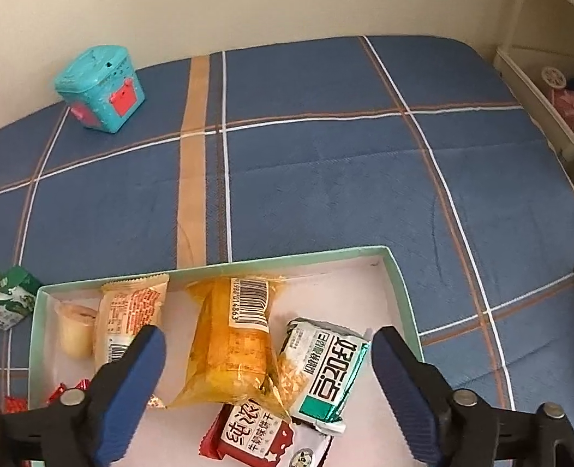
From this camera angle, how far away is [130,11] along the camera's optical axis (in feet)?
1.08

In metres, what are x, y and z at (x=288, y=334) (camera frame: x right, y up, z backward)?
(0.001, -0.066, -0.213)

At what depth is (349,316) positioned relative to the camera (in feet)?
0.79

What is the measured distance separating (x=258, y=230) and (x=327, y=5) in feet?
1.08

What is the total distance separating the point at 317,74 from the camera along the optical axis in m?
0.38

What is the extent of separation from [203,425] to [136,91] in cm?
36.6

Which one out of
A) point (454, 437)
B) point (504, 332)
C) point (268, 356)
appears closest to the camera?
point (454, 437)

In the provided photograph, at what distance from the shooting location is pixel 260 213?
28.7cm

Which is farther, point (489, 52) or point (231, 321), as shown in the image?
point (489, 52)

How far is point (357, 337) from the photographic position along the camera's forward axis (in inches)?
8.10

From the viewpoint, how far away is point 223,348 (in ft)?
0.57

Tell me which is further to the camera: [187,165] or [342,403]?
[187,165]

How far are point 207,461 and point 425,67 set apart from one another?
1.612ft

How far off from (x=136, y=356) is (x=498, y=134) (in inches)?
16.07

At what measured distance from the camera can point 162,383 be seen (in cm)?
22.1

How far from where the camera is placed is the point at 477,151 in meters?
0.31

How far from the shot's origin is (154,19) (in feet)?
1.15

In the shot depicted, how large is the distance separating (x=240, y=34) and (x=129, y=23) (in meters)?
0.15

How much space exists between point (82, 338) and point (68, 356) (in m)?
0.04

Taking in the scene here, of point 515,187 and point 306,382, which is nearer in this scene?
point 306,382

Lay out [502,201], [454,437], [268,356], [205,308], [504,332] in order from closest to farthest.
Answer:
[454,437]
[268,356]
[205,308]
[504,332]
[502,201]

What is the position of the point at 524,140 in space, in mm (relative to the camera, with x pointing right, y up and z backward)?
(290, 112, -323)

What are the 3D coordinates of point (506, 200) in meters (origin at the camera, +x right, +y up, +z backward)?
(0.220, 0.034, -0.284)
